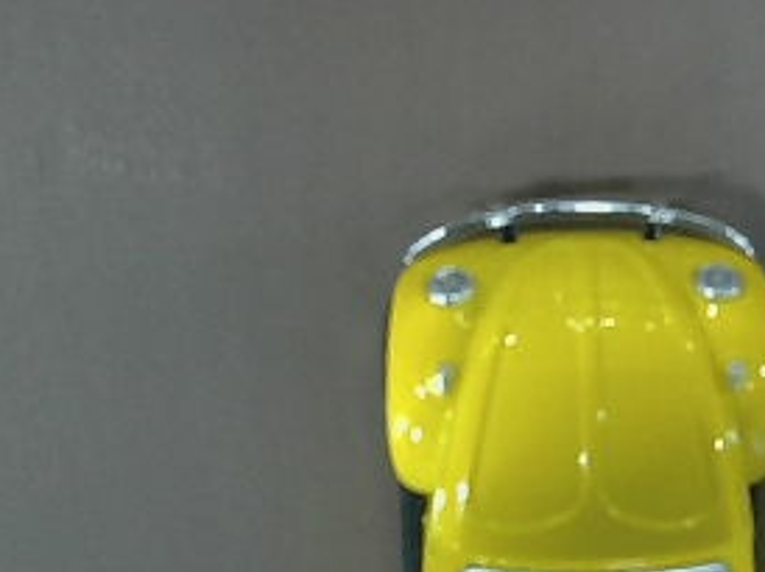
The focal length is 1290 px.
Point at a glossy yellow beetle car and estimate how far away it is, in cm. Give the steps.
Pixel: (587, 375)
Opposite edges: (422, 556), (752, 556)
Size in pixels = 752 - 422 = 330 px
Actual size ~ 3.6 cm
Distance = focal length * actual size / size in pixels = 1290 * 3.6 / 330 = 14.1 cm
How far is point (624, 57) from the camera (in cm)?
16.0
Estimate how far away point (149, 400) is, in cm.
16.6
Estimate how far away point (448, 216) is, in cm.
16.3
